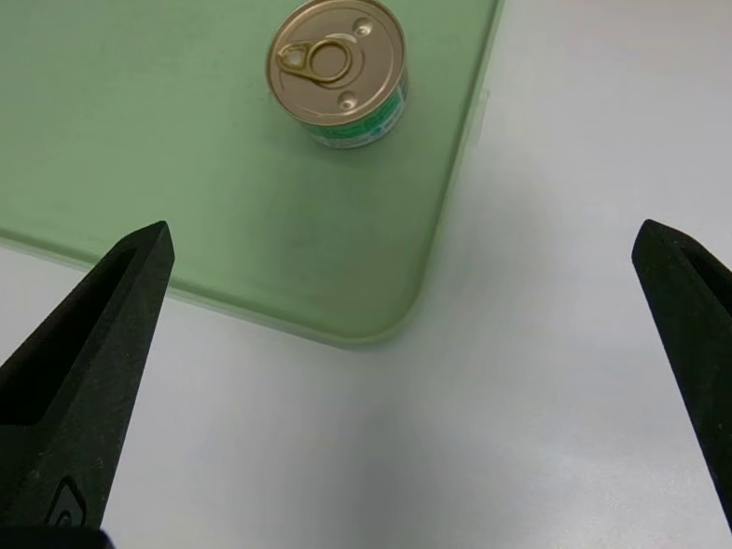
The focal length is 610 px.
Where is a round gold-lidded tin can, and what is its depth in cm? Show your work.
Pixel: (338, 47)
Opposite edges: (268, 74), (405, 68)
Size in pixels = √((405 − 268)² + (74 − 68)²) = 137 px
True size ≈ 6.5 cm
Distance = focal length × true size / size in pixels = 610 × 6.5 / 137 = 28.9 cm
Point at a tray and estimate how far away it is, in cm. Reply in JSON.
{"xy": [60, 116], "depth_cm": 35.1}
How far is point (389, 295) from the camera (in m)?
0.29
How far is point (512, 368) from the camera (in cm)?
27.6
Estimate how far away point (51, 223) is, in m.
0.34
